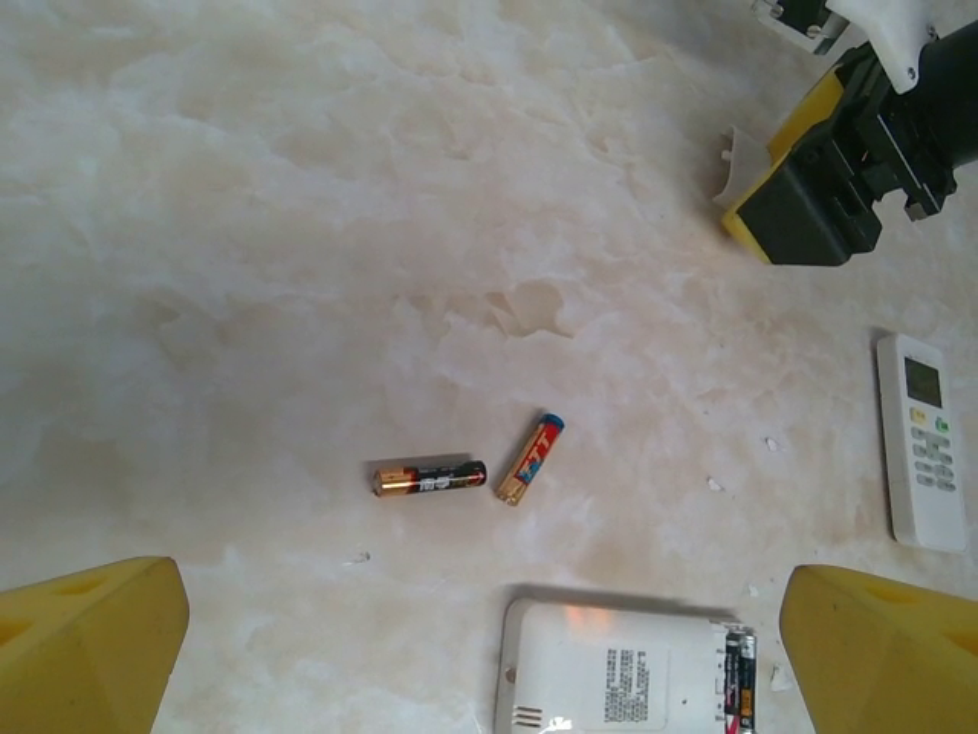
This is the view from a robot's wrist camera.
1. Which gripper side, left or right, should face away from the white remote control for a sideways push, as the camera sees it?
Left.
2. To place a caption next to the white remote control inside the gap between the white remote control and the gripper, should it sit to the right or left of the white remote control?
Left.
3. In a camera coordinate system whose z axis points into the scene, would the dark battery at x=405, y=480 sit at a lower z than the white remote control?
Yes.
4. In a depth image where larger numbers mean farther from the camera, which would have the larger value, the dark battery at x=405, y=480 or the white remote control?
The white remote control.
